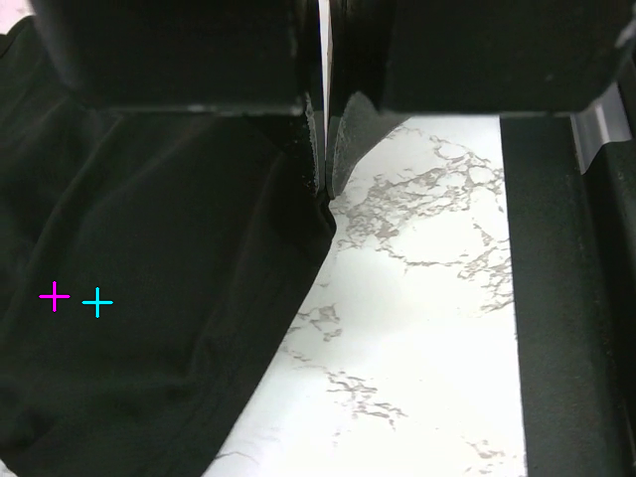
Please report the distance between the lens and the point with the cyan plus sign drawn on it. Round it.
14 cm

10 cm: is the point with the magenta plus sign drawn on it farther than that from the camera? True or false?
true

